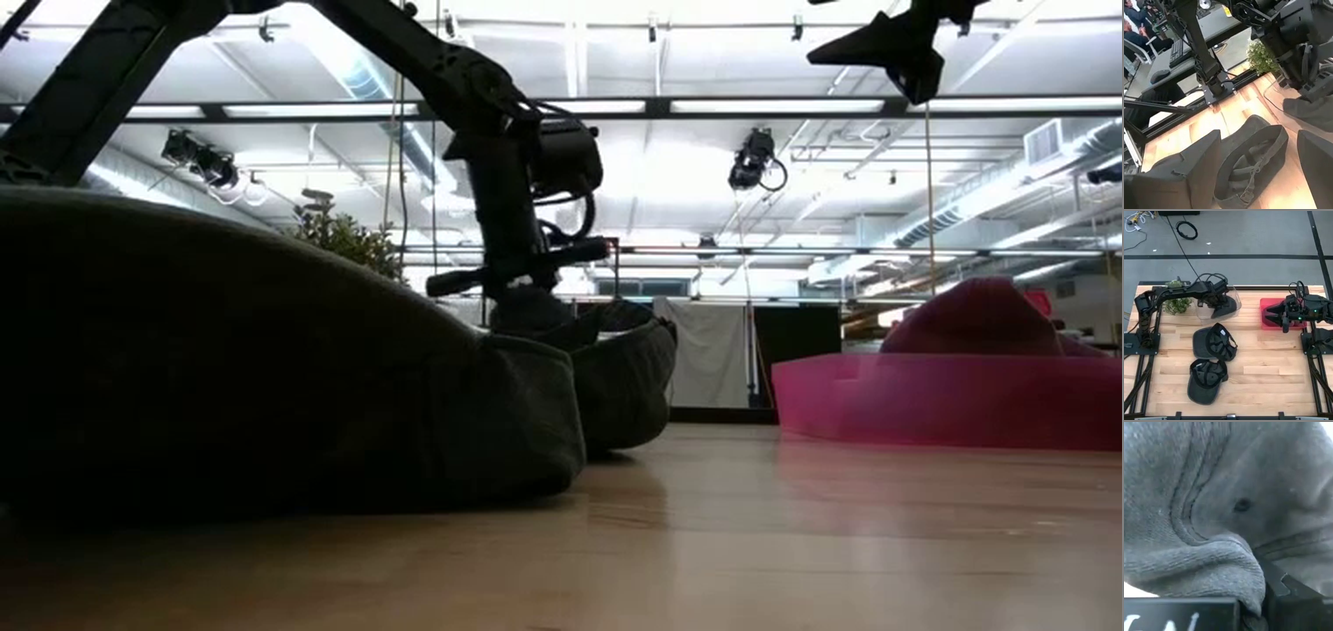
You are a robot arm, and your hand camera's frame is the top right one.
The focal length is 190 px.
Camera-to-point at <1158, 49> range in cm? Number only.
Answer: 357.9
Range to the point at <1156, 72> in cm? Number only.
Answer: 106.7
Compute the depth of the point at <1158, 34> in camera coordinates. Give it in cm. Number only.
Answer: 349.8
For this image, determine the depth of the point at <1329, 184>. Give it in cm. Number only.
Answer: 7.1
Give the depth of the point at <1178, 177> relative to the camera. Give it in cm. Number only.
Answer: 5.6
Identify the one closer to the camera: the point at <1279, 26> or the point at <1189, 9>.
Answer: point at <1279, 26>
